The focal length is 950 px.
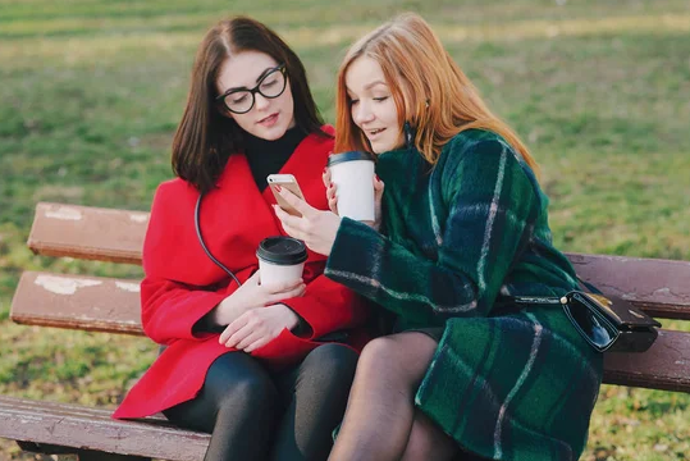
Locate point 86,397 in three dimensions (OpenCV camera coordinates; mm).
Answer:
(-1195, 772, 4421)

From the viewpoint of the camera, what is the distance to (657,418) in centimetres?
411

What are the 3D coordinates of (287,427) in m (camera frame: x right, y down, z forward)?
(-0.16, 0.55, 2.65)

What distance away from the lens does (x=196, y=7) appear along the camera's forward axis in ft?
46.1

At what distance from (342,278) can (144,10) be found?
1227 cm

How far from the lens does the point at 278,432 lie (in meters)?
2.69

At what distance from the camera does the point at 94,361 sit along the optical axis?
15.6ft

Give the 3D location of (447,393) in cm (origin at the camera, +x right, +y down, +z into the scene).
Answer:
(28, 44, 258)

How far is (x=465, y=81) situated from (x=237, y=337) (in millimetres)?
1087

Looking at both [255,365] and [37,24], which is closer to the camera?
[255,365]

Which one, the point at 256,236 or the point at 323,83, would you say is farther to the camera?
the point at 323,83

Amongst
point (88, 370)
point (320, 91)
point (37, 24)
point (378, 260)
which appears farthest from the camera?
point (37, 24)

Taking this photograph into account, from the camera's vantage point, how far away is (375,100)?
298 centimetres

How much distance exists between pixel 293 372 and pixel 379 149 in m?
0.77

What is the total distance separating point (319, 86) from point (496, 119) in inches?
243

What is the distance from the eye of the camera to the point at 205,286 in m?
3.22

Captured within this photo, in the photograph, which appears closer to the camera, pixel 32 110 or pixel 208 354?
pixel 208 354

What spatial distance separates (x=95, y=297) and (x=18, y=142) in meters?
4.83

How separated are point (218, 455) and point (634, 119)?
5.88 meters

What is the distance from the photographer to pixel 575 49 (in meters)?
9.83

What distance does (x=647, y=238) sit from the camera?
18.0 feet

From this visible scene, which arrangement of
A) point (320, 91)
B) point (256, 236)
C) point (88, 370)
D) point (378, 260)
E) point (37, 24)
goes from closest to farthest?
point (378, 260) < point (256, 236) < point (88, 370) < point (320, 91) < point (37, 24)

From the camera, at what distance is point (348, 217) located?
9.20 feet
